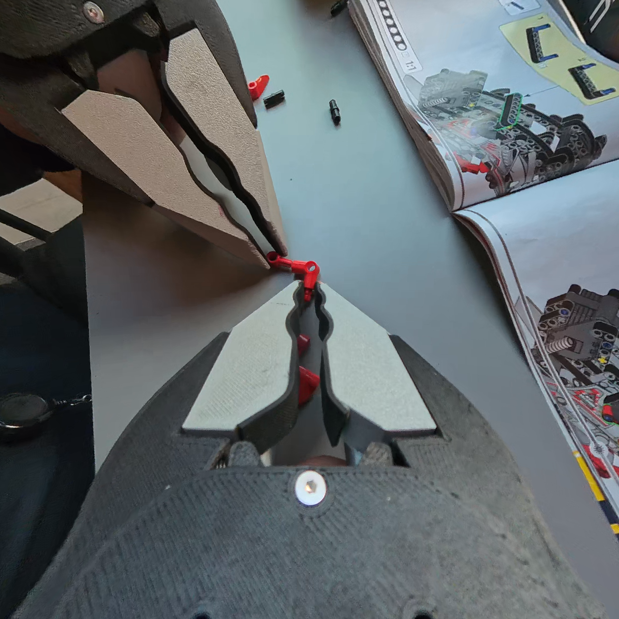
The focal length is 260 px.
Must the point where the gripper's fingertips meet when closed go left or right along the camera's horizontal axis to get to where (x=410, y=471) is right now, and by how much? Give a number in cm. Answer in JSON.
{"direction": "right", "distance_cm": 2.1}

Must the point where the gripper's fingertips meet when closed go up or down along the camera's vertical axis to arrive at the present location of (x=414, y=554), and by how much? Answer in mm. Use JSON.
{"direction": "down", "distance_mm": 53}

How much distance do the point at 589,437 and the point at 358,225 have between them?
0.156 metres

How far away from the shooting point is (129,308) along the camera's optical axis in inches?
6.53

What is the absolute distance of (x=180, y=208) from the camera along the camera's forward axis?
120mm

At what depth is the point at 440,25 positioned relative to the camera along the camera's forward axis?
0.607 ft

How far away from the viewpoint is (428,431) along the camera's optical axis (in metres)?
0.064

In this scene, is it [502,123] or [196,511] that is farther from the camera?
[502,123]

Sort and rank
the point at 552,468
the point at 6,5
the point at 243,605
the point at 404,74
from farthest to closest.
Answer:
the point at 404,74 > the point at 552,468 > the point at 6,5 > the point at 243,605

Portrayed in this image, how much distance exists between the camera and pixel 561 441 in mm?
123

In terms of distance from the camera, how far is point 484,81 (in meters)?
0.168

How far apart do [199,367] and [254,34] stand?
0.912 ft

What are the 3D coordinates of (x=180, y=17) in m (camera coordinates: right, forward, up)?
(-0.052, 0.105, 0.118)

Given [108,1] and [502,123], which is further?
[502,123]

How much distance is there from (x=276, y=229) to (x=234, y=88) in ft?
0.210

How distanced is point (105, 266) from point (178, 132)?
0.326 feet

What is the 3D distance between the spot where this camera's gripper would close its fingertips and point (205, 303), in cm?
6.6

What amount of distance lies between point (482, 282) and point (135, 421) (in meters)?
0.167

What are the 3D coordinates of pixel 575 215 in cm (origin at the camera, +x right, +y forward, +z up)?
(13.3, 13.0, 4.7)

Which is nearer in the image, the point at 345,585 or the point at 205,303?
the point at 345,585

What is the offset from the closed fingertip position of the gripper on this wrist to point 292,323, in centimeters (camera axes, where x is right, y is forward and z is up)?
(-0.7, -4.8, -2.0)

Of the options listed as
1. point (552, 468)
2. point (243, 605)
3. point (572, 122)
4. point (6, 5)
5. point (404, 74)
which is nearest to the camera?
point (243, 605)

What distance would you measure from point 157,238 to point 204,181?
52mm

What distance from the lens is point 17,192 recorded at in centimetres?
113.9

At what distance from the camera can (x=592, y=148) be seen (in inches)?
5.72

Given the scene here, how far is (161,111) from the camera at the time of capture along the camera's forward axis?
0.141 m

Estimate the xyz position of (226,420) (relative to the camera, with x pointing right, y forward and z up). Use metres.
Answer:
(-0.021, 0.066, -0.028)
